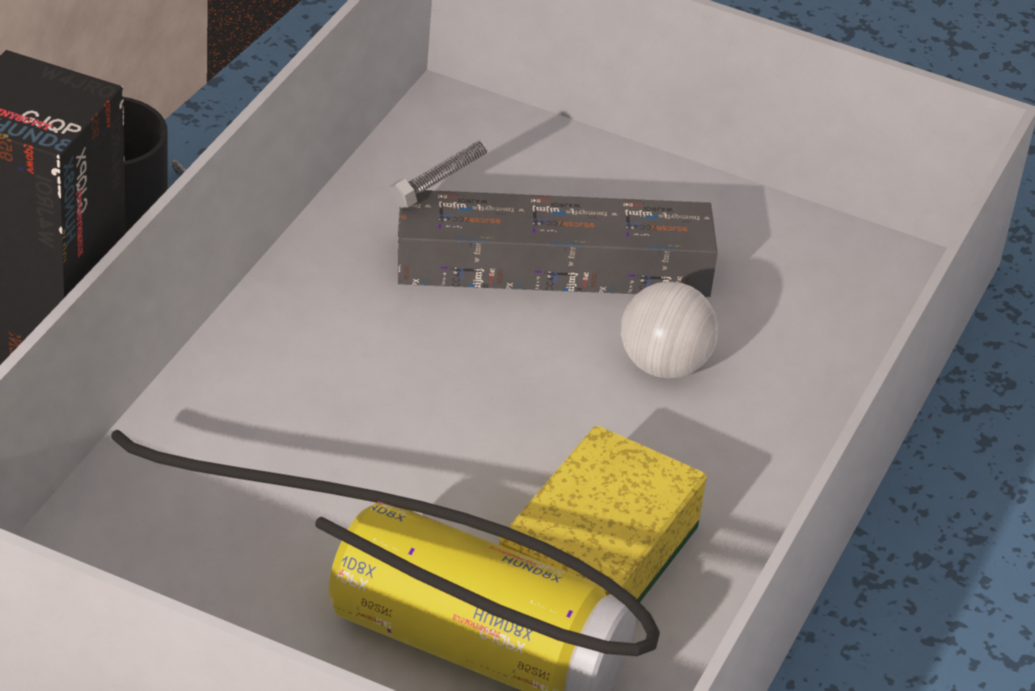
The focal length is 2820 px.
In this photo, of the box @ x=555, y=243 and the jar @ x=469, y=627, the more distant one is the box.
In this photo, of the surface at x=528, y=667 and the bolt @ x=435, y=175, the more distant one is the bolt @ x=435, y=175.
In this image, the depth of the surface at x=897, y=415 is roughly 156cm.
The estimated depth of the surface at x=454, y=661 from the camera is 144cm.
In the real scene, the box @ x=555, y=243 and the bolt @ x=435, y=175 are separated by 8cm, point to point.
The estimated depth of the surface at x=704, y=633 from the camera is 149cm.
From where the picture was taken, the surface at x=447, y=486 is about 156cm away.
